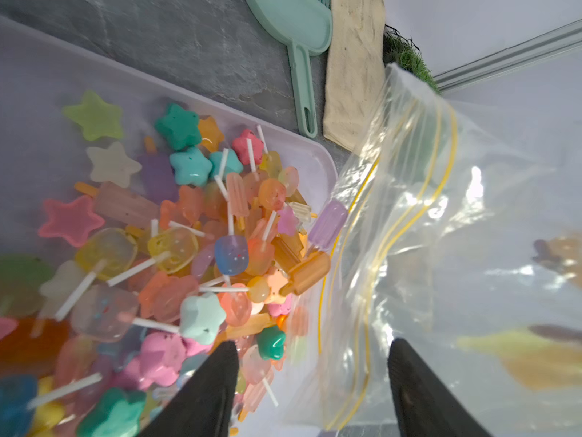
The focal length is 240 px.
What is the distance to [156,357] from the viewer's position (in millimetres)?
118

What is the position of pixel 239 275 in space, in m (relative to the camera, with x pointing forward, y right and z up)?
(0.148, -0.030, -0.031)

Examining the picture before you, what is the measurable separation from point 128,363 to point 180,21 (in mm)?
183

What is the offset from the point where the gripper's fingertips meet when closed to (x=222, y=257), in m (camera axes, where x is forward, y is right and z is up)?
(0.044, -0.045, 0.029)

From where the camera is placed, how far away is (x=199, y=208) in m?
0.147

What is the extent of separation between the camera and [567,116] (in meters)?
0.442

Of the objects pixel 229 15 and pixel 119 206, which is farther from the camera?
pixel 229 15

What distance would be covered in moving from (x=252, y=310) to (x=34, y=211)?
0.116 meters

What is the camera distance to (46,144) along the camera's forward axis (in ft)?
0.370

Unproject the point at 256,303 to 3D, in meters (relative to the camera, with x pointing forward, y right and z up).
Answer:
(0.166, -0.022, -0.053)

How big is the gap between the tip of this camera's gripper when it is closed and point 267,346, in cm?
8.6

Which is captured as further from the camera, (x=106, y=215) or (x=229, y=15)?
(x=229, y=15)

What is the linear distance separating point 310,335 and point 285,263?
0.089 m

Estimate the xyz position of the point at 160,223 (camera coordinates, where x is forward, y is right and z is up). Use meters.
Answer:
(0.135, -0.068, -0.002)

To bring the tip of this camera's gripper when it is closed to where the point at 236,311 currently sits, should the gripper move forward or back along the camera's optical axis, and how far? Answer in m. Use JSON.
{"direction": "forward", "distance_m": 0.053}

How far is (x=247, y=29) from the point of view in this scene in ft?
0.639

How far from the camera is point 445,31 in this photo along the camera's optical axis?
45.7 centimetres

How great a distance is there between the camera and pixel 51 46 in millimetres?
109

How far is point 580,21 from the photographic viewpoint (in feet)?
1.361

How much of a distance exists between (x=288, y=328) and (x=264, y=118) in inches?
6.31

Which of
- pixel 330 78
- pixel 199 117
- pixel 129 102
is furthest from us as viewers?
pixel 330 78

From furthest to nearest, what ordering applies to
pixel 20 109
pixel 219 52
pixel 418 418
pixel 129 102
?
pixel 219 52 → pixel 129 102 → pixel 20 109 → pixel 418 418

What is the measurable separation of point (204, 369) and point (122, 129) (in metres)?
0.116

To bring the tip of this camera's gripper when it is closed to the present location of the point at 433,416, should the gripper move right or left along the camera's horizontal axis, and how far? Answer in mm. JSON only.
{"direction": "right", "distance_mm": 30}

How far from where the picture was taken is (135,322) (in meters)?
0.118

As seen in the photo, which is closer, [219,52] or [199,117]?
[199,117]

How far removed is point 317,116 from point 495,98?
53.4cm
